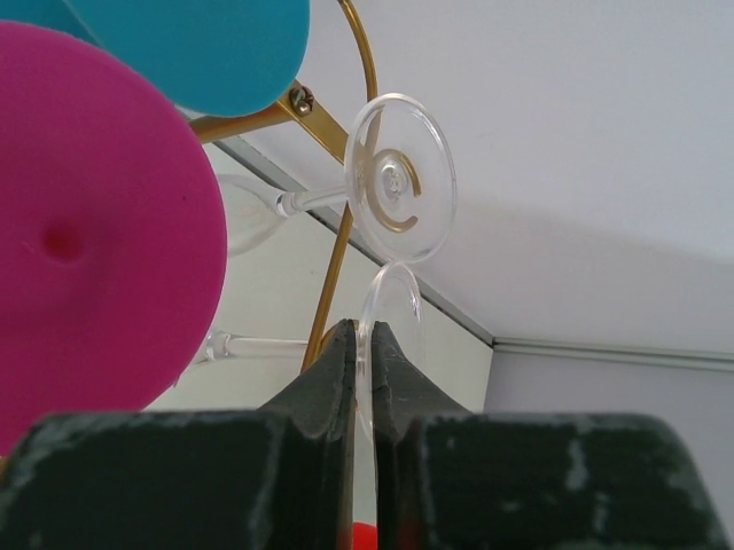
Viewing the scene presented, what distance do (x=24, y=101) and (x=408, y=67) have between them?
336 millimetres

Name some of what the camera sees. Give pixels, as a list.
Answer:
- clear wine glass [391, 307]

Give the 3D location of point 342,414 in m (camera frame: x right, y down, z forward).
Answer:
(-0.005, 0.023, 0.076)

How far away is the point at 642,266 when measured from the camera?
1.884ft

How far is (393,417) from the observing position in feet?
0.234

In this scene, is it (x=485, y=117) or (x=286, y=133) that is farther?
(x=286, y=133)

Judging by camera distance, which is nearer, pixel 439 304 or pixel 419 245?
pixel 419 245

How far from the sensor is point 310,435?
0.042m

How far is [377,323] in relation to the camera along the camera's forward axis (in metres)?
0.140

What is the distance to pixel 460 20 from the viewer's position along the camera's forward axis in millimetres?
314

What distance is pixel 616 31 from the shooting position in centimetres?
29.4

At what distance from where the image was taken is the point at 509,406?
1.014m

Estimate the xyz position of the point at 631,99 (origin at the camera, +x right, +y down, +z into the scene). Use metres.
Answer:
(0.201, -0.137, 0.341)

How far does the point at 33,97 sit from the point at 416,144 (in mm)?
128

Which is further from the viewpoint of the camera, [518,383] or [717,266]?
[518,383]

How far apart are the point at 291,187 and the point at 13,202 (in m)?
0.517

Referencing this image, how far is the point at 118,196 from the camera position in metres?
0.084

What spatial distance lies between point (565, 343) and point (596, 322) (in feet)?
0.553
